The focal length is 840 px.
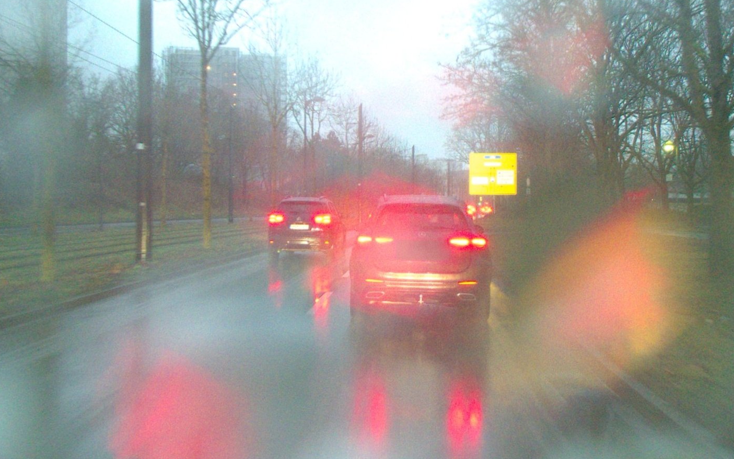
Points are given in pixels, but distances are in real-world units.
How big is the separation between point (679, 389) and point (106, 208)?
212 ft

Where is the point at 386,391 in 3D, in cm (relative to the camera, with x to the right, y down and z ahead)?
(23, 177, 977)

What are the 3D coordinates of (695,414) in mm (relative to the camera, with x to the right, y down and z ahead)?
(2264, 1217, 5754)

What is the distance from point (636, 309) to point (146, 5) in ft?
39.5

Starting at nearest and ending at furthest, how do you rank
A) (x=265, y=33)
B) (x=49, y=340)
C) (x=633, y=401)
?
(x=633, y=401) < (x=49, y=340) < (x=265, y=33)

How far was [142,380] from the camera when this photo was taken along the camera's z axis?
732 centimetres

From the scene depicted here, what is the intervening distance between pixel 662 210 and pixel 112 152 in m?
42.8

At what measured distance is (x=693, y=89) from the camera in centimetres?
1519

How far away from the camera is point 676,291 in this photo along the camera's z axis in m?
13.4

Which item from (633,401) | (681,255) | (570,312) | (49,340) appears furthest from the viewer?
(681,255)

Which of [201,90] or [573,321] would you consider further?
[201,90]

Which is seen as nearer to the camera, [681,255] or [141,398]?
[141,398]

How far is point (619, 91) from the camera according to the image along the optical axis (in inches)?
977

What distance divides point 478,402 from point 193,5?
15.9 meters

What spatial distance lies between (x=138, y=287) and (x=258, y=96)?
20055 mm

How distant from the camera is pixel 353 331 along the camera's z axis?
1004 centimetres

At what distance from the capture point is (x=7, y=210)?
5339 centimetres

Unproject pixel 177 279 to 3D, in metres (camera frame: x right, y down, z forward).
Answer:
(-3.67, 0.93, 16.63)

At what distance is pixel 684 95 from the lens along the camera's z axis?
60.1 ft

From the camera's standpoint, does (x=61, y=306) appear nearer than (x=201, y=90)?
Yes

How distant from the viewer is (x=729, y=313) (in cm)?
1078

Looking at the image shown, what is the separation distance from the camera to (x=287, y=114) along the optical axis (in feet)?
110

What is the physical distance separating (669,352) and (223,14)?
1683cm
